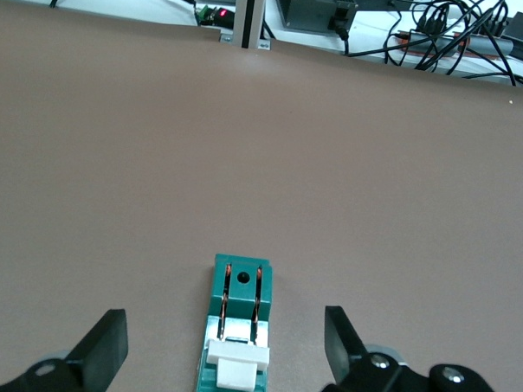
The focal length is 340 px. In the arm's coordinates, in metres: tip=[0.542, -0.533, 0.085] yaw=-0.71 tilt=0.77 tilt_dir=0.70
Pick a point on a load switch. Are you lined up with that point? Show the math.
Load switch: at (236, 327)
Going straight down, the gripper lands at: (220, 340)
Gap right in the picture ≈ 0.010 m
Gap up in the picture ≈ 0.011 m
Picture right, in the arm's axes = (cos(yaw), sin(yaw)) = (cos(-0.71), sin(-0.71)) = (0.758, -0.652)
Picture up, in the arm's axes = (-sin(yaw), cos(yaw)) = (0.652, 0.758)
Move = gap right * picture right + gap up * picture up = 0.010 * (0.758, -0.652) + 0.011 * (0.652, 0.758) = (0.015, 0.002) m
Target = tip + move = (0.542, -0.533) + (0.015, 0.002) = (0.557, -0.531) m
Length of the move = sqrt(0.015^2 + 0.002^2) = 0.015 m
Lined up (within 0.02 m)? 0.015 < 0.02, so yes
